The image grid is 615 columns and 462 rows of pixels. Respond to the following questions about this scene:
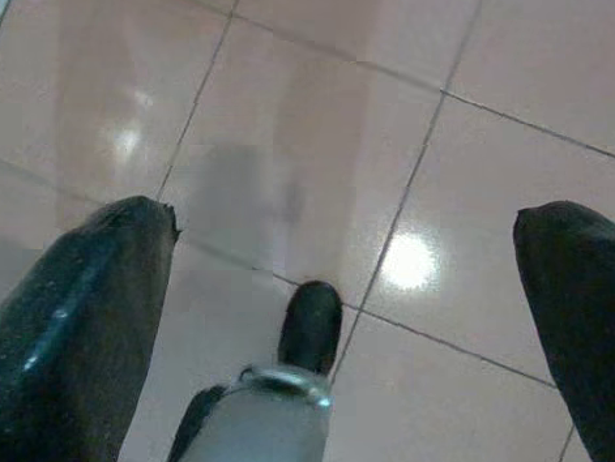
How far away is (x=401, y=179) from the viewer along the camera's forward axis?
0.634 m

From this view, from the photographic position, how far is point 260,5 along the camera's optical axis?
64.0cm

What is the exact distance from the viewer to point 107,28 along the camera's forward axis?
0.655 meters

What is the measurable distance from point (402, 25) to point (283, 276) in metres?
0.338

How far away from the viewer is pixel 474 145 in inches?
24.74

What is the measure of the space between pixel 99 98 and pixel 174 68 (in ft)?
0.334

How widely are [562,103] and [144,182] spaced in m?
0.518

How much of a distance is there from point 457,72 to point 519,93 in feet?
0.255

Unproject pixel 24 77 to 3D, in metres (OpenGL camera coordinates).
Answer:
(-0.360, 0.195, -0.662)

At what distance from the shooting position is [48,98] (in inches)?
26.02

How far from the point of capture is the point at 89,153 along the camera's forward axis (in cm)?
66.1

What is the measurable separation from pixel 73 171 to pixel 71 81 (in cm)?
11.4

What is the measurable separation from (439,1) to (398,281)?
34.3cm

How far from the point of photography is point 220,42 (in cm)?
64.7

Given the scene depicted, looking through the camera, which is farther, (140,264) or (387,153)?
(387,153)

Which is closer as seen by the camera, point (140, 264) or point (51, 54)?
point (140, 264)

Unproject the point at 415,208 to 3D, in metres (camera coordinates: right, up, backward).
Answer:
(0.130, 0.028, -0.633)

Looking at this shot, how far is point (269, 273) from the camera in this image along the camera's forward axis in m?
0.646

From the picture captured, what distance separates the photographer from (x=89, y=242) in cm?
7.3

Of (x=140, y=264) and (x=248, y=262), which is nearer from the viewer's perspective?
(x=140, y=264)

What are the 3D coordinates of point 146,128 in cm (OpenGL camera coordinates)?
(-20.1, 12.8, -65.6)
